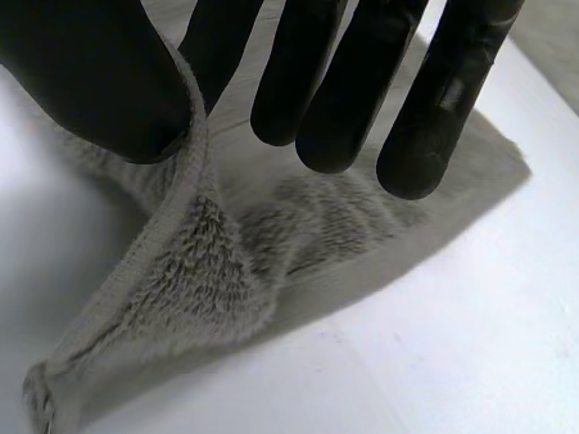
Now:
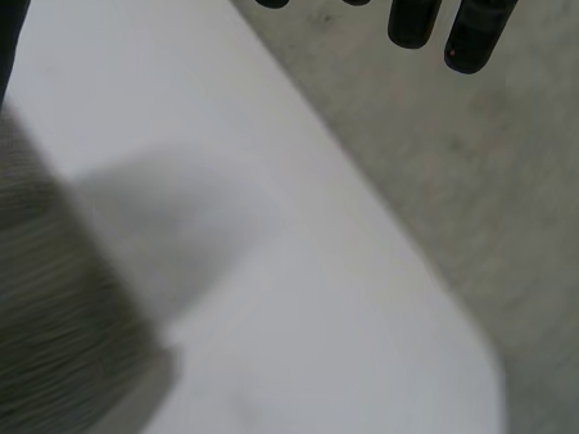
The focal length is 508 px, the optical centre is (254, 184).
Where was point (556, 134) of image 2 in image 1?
out of view
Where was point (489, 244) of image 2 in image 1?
out of view
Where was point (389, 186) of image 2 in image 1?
out of view
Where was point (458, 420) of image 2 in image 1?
out of view
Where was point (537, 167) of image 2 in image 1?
out of view
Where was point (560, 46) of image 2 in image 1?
out of view
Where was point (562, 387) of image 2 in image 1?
out of view
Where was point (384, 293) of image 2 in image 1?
out of view
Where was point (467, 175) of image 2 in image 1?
out of view
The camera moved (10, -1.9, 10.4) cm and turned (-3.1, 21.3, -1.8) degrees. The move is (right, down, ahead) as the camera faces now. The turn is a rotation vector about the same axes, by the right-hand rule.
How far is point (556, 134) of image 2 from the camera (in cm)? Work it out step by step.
Same point in image 1: out of view, so can't triangulate
Estimated depth: about 49.5 cm
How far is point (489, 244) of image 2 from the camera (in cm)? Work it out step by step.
Same point in image 1: out of view, so can't triangulate
Estimated depth: about 54.7 cm
